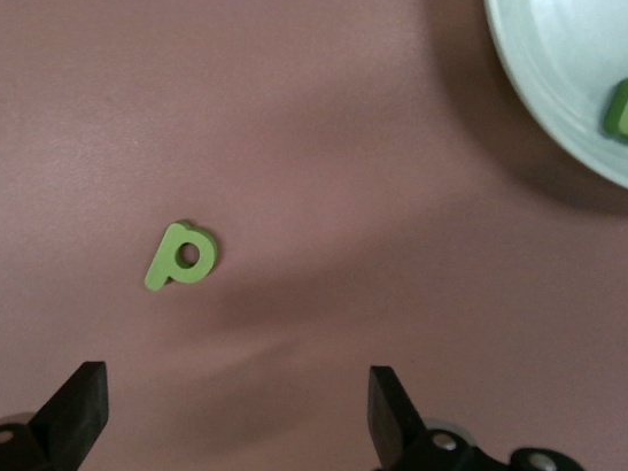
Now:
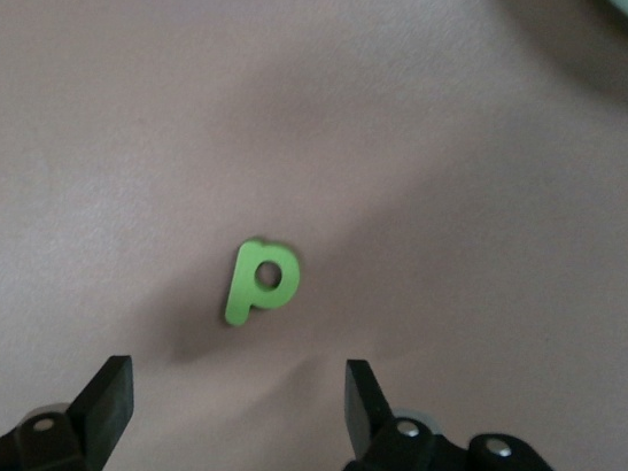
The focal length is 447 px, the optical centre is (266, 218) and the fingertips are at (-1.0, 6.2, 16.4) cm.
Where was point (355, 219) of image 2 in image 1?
[273, 224]
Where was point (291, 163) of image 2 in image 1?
[229, 165]
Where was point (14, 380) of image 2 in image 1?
out of view
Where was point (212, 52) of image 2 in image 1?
[183, 54]
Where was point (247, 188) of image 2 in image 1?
[187, 178]
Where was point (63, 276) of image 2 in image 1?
[15, 215]
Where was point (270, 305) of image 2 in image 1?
[184, 280]
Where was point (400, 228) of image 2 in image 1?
[310, 240]
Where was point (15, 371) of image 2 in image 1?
out of view
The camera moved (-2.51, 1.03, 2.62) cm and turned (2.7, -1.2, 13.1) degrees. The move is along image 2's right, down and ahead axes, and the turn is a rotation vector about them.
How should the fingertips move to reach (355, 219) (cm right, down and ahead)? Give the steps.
In image 1: (273, 224)
Lens distortion: small
With the camera's turn undone = (273, 224) rotated by (-2.7, 1.2, -13.1) degrees = (286, 242)
Disparity in x = 286 - 355 = -69 px
Pixels from centre = 286 - 266 = 20 px
Depth = (focal length * move right - pixels from centre * move ahead) / disparity = (447 * (-2.51) - 20 * 2.62) / (-69) = (-1121.97 - 52.4) / (-69) = -1174.37 / (-69) = 17.0 cm
Right of the camera = (x - centre x) * depth / focal length = (355 - 266) * 17.0 / 447 = 3.4 cm
Down from the camera = (y - centre y) * depth / focal length = (219 - 218) * 17.0 / 447 = 0.0 cm
Offset = (right, down, depth) - fingertips = (3.4, 0.0, 17.0) - (-1.0, 6.2, 16.4) = (4.4, -6.2, 0.6) cm
Would closing now pinch that exact spot? no
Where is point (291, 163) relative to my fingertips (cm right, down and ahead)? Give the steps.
In image 1: (229, 165)
Lens distortion: small
With the camera's turn undone = (229, 165) rotated by (-2.7, 1.2, -13.1) degrees = (230, 195)
Disparity in x = 230 - 291 = -61 px
Pixels from centre = 230 - 266 = -36 px
Depth = (focal length * move right - pixels from centre * move ahead) / disparity = (447 * (-2.51) - (-36) * 2.62) / (-61) = (-1121.97 - (-94.32)) / (-61) = -1027.65 / (-61) = 16.8 cm
Right of the camera = (x - centre x) * depth / focal length = (291 - 266) * 16.8 / 447 = 0.9 cm
Down from the camera = (y - centre y) * depth / focal length = (163 - 218) * 16.8 / 447 = -2.1 cm
Offset = (right, down, depth) - fingertips = (0.9, -2.1, 16.8) - (-1.0, 6.2, 16.4) = (1.9, -8.3, 0.4) cm
Would closing now pinch that exact spot? no
